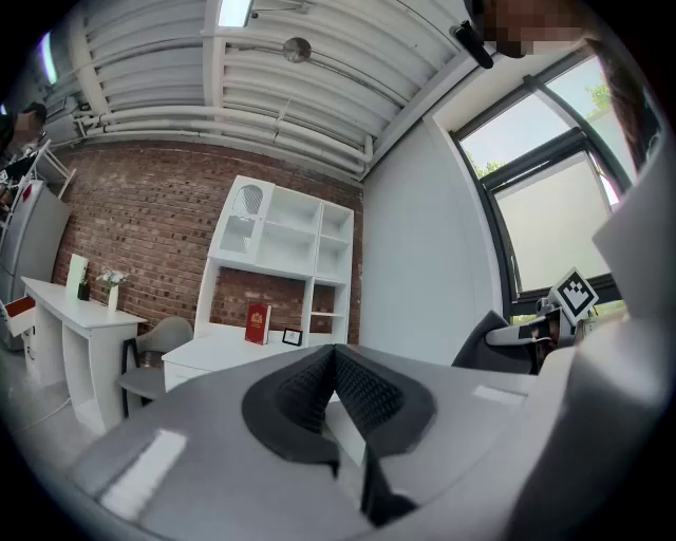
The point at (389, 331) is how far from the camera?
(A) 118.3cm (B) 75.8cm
(A)

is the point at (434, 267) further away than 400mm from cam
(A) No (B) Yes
(B)

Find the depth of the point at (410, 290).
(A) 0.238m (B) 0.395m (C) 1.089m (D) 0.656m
(C)

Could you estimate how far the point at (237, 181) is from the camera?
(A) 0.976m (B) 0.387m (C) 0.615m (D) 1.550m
(A)

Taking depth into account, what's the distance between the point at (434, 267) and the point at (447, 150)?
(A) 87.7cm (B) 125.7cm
(A)

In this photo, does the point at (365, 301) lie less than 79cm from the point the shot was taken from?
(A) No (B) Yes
(A)

